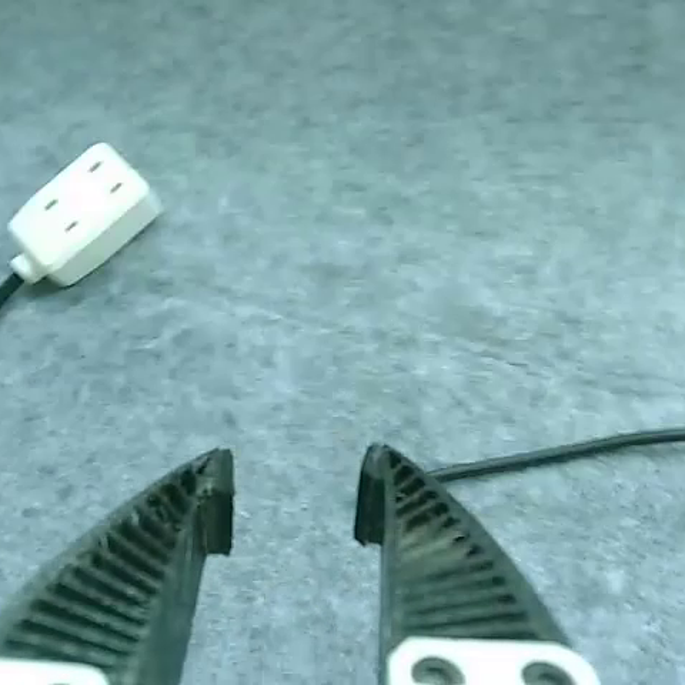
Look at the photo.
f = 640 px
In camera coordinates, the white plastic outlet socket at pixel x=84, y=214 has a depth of 0.228 m.
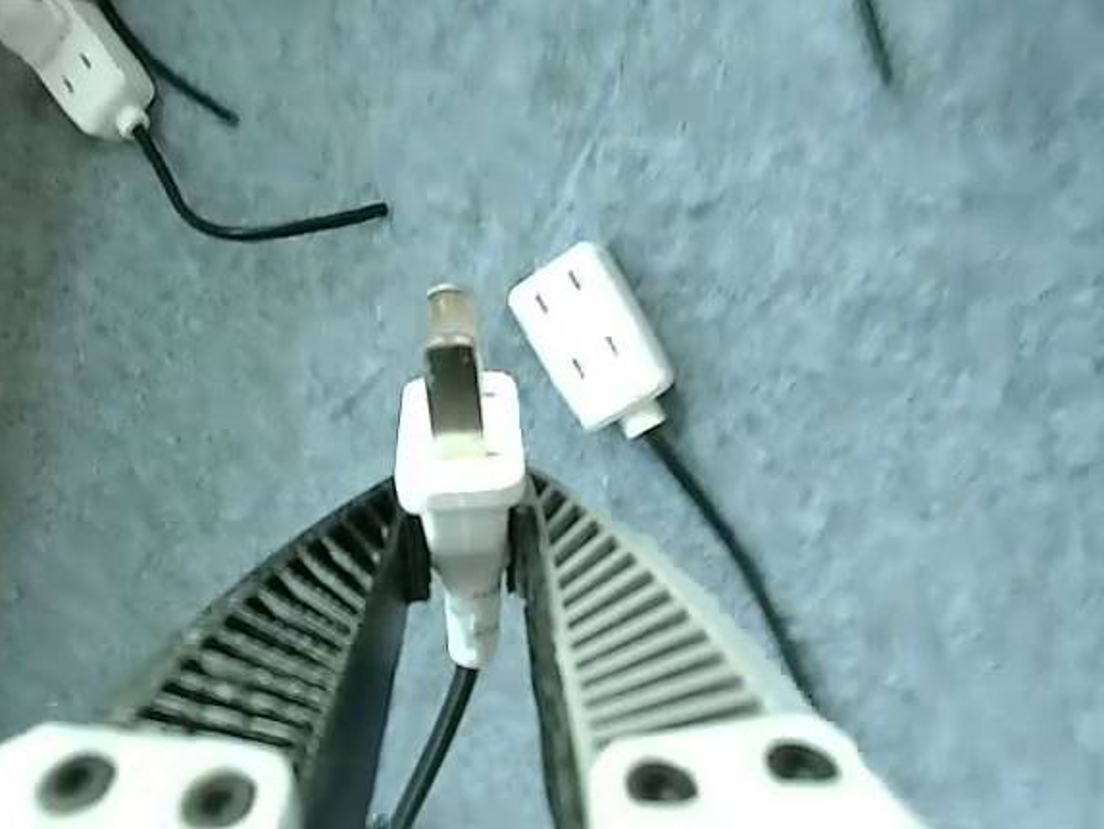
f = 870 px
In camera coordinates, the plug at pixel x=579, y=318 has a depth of 0.251 m.
